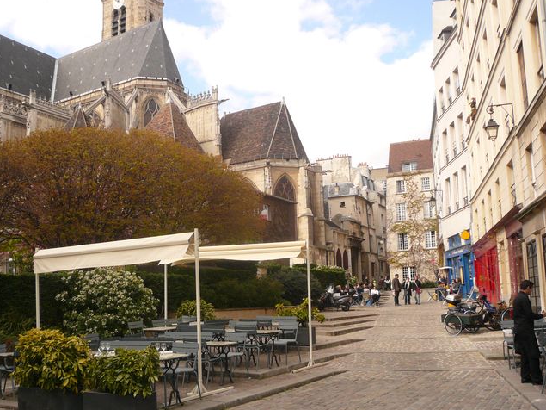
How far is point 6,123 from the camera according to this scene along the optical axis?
41.8 metres

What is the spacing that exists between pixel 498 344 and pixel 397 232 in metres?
32.9

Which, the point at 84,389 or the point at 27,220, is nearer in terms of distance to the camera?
the point at 84,389

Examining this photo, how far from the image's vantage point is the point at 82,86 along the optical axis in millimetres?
55043

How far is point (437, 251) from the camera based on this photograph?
43.6m

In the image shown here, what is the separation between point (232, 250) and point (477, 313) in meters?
8.78

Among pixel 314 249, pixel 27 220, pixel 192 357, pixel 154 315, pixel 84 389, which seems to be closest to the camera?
pixel 84 389

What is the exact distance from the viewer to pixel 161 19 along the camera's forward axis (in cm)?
6196

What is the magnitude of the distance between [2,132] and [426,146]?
138 ft

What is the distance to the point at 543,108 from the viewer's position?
464 inches

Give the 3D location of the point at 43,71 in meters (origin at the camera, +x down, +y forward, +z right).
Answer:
(-13.96, 57.01, -23.98)

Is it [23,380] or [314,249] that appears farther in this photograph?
[314,249]

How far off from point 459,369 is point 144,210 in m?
13.3

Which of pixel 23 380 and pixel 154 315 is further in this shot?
pixel 154 315

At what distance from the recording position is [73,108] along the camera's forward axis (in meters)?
50.7

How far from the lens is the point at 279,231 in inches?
1531

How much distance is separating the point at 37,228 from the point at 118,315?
735 cm

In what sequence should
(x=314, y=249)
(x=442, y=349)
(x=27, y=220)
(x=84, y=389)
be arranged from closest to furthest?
(x=84, y=389)
(x=442, y=349)
(x=27, y=220)
(x=314, y=249)

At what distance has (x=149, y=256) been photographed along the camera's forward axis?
23.4 ft

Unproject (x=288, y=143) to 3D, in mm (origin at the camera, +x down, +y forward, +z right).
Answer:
(-4929, 44313, 1229)

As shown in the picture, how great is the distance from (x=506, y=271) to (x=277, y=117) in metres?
30.7

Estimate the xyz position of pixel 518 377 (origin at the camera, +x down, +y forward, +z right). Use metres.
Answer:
(2.60, 8.33, 3.69)

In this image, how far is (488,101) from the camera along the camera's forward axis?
704 inches
